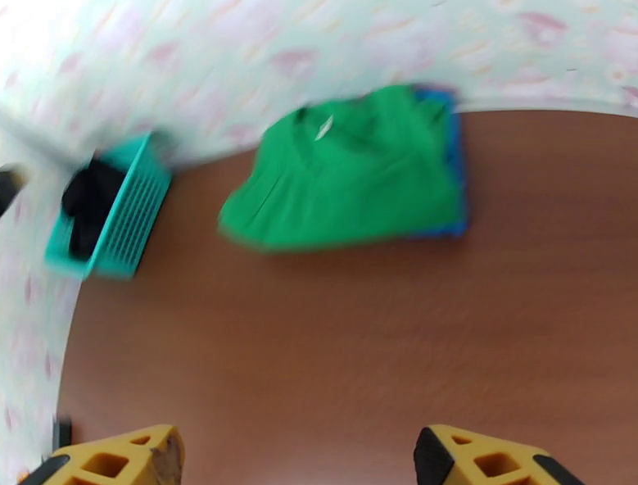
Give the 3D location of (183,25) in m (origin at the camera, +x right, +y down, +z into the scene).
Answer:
(-0.173, -0.290, 0.355)

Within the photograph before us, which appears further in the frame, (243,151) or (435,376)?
(243,151)

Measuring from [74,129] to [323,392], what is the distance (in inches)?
28.14

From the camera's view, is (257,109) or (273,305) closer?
(273,305)

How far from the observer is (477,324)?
27.4 centimetres

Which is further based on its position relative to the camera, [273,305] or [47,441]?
[47,441]

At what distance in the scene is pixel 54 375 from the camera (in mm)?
570

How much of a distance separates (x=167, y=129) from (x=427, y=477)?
64.0 cm

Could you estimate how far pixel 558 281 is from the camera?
25.2cm

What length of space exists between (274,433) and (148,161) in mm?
451

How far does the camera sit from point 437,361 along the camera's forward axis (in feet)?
0.907

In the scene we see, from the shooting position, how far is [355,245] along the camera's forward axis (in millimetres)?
364

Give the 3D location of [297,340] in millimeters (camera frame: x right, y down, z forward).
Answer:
(-22, 100, 346)

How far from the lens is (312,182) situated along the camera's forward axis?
338mm

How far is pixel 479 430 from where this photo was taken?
0.232 m

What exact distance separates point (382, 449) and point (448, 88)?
0.422m

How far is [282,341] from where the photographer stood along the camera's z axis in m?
0.353
